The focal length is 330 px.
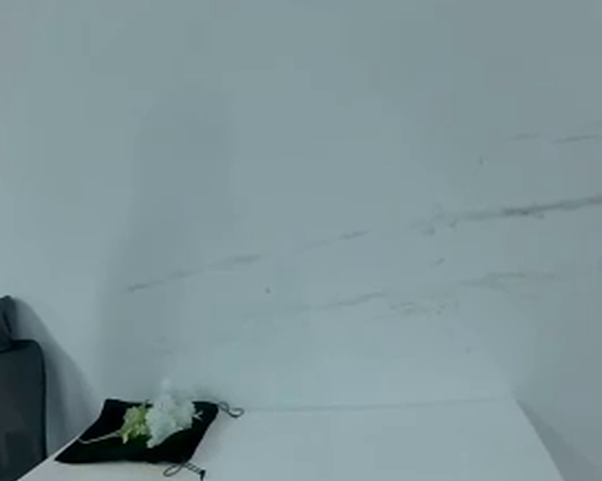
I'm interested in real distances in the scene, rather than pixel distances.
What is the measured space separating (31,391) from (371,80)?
1.09 m

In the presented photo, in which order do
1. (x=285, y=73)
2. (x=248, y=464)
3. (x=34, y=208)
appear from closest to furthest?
(x=248, y=464)
(x=285, y=73)
(x=34, y=208)

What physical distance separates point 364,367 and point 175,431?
367 millimetres

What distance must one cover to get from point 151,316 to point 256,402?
0.990ft

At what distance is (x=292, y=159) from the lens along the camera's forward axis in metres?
0.60

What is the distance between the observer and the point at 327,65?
0.58m

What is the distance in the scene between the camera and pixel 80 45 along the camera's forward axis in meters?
0.67

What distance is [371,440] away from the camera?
19.00 inches

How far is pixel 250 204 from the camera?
0.62 m

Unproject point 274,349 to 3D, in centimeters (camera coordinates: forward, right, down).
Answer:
(61.9, -4.5, 20.6)

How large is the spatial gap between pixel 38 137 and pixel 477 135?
0.95 meters

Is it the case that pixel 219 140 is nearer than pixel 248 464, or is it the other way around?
pixel 248 464

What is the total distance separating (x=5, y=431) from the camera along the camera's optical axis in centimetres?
64.6

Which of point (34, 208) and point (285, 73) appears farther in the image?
point (34, 208)

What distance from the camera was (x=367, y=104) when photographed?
0.57m

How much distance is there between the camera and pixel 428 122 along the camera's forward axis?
554 millimetres

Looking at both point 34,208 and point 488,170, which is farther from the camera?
point 34,208

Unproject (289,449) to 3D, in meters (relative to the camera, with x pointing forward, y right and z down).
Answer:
(0.481, -0.002, 0.333)

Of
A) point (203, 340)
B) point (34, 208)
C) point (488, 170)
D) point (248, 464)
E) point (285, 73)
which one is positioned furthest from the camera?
point (34, 208)

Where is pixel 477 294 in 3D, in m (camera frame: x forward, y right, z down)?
(0.549, 0.291, 0.075)

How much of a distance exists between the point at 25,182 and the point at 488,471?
115.4 cm

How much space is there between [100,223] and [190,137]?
0.959ft

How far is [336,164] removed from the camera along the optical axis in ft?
1.92
